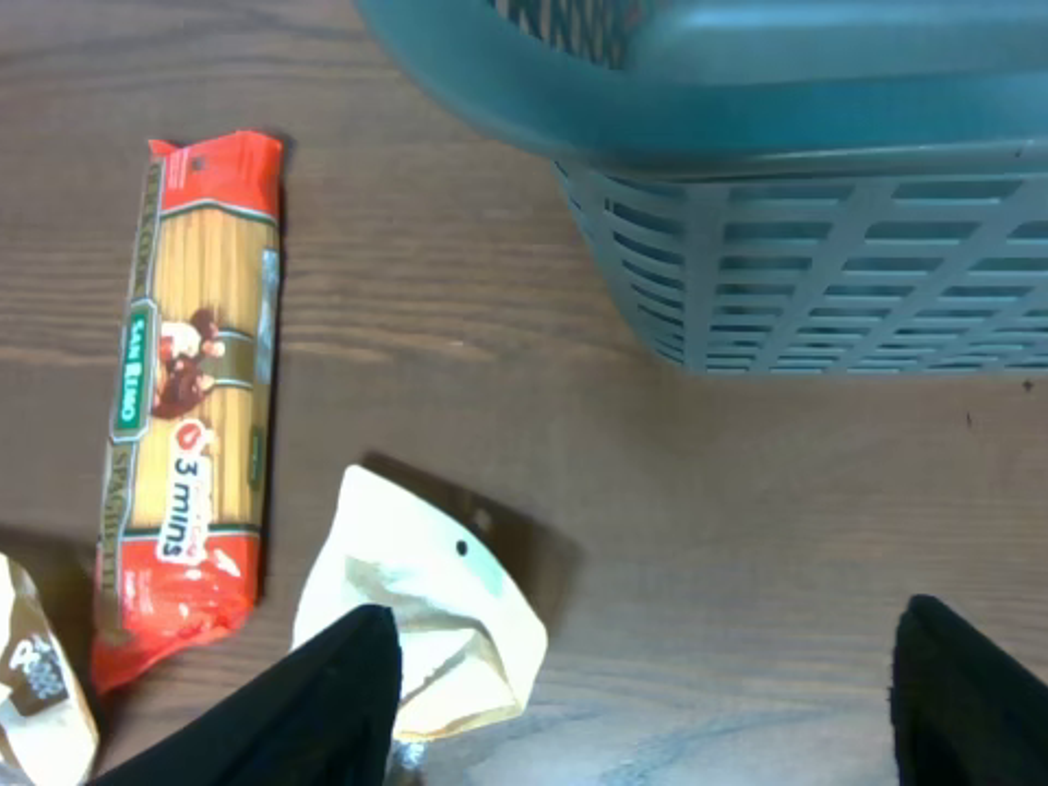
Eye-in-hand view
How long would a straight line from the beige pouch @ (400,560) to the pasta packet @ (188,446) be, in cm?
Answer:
12.5 centimetres or so.
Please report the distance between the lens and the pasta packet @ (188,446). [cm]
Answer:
Close to 36.2 centimetres.
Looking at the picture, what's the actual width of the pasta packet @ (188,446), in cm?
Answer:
That'd be about 7.9 centimetres.
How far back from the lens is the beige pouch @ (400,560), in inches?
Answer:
The camera is 14.0 inches from the beige pouch @ (400,560).
